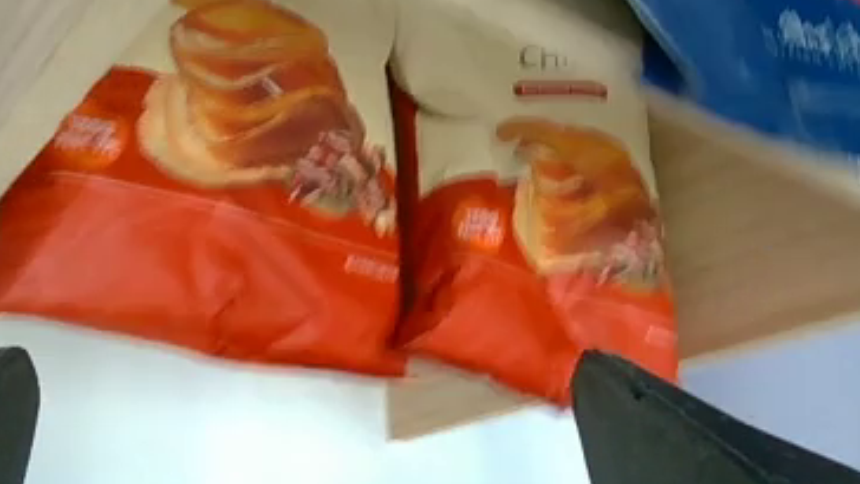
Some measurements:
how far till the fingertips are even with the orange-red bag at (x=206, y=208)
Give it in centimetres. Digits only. 15.5
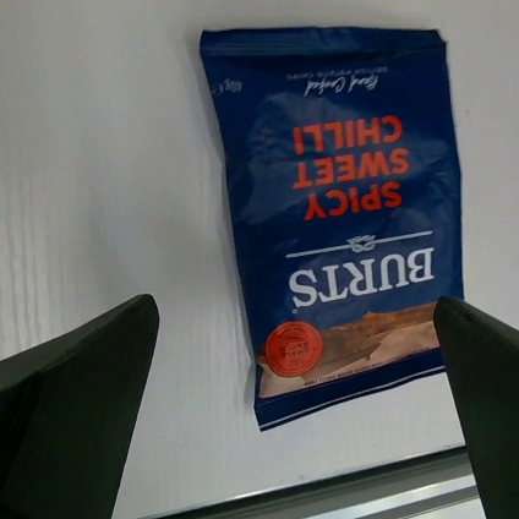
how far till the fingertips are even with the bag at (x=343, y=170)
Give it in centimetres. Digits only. 10.4
